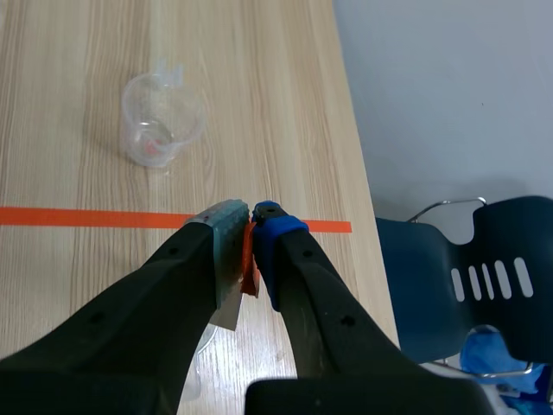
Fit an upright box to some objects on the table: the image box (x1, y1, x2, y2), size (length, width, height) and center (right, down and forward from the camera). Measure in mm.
1. clear plastic cup: [121, 73, 205, 168], [124, 95, 80], [-140, -114, 432] mm

